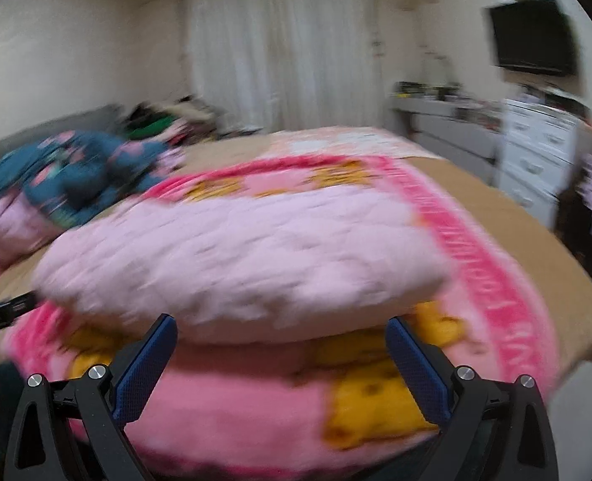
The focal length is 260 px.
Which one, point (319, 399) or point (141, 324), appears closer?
point (319, 399)

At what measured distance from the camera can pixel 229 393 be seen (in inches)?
9.42

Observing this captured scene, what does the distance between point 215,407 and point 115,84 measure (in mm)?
2995

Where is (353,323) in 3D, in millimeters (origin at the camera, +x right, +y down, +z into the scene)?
(58, 83, 245)

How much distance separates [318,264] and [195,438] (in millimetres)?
231

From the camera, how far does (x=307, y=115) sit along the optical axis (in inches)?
105.48

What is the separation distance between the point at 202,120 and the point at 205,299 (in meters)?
2.493

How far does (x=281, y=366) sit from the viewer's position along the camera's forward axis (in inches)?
10.34

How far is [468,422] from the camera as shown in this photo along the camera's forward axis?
0.149 ft

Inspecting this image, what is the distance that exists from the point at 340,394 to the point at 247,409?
9.8 cm

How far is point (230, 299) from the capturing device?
0.256 meters

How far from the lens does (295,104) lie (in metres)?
2.594

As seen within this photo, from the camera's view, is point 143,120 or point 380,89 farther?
point 380,89

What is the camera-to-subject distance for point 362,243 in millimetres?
262

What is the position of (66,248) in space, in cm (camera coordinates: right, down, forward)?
(-38.3, 1.1, 30.2)

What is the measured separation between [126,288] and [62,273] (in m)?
0.144

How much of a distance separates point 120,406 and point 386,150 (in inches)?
46.69

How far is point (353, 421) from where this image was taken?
0.641ft

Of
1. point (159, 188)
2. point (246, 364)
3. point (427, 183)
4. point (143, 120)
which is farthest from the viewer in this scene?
point (143, 120)

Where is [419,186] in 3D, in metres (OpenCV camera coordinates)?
(0.332, -0.145, 0.627)

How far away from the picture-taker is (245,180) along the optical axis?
829 mm

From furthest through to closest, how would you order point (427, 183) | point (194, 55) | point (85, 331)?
point (194, 55) > point (427, 183) > point (85, 331)

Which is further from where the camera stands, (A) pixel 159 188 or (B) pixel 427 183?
(A) pixel 159 188
